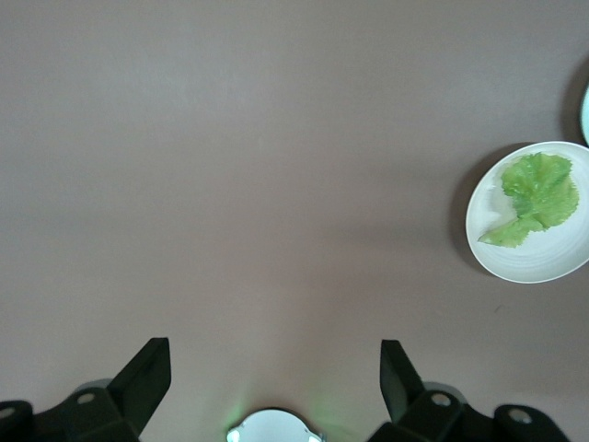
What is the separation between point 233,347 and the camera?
0.67 m

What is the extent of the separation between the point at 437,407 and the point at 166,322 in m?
0.64

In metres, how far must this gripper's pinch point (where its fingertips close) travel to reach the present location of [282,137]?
0.44

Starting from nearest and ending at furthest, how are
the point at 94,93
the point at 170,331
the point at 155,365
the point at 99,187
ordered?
the point at 155,365 → the point at 94,93 → the point at 99,187 → the point at 170,331

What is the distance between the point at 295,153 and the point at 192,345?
0.41 m

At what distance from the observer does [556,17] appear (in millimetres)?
492

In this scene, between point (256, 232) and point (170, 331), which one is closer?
point (256, 232)

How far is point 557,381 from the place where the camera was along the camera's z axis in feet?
2.15

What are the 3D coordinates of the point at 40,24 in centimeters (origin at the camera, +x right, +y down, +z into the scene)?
(-38.0, -29.6, 52.3)

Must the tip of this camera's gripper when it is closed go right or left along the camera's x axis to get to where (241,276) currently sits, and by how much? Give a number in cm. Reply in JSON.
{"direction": "left", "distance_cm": 8.7}

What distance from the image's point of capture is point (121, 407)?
4.47 inches

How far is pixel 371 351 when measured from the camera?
25.83 inches

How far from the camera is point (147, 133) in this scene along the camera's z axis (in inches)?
22.10

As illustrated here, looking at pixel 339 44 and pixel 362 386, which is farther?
pixel 362 386

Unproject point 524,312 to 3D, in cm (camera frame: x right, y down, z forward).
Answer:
(39.8, 15.4, 62.0)

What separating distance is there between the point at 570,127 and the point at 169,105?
1.995 feet

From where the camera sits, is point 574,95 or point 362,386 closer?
point 574,95

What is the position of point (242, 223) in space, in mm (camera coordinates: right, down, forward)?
(-92, -3, 597)

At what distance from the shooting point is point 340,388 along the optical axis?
2.240 feet

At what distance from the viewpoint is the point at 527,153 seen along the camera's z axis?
1.723 feet

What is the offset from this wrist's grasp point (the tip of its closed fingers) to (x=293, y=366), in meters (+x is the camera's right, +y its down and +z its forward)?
(0.002, 0.205, 0.509)

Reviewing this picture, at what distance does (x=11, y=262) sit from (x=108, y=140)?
0.30 m

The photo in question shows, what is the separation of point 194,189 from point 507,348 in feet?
2.04

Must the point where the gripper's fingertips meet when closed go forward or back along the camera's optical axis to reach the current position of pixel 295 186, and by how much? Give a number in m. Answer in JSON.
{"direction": "forward", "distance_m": 0.411}

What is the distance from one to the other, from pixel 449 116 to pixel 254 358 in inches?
21.14

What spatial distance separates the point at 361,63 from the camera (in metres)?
0.52

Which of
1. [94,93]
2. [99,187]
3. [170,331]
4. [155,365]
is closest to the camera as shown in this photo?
[155,365]
